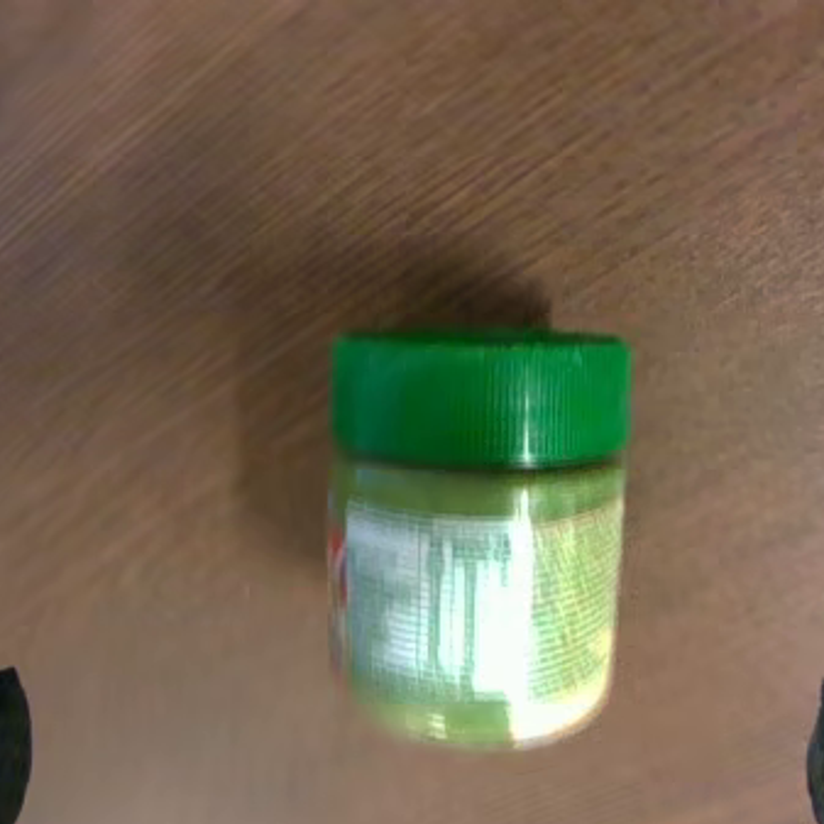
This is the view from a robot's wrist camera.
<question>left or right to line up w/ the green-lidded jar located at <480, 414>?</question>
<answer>Compared with the jaws, the green-lidded jar located at <480, 414> is off to the right.</answer>
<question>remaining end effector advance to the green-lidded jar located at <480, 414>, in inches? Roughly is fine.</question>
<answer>Along the tool axis, the green-lidded jar located at <480, 414> sits beyond the tool tip by 3 in.</answer>
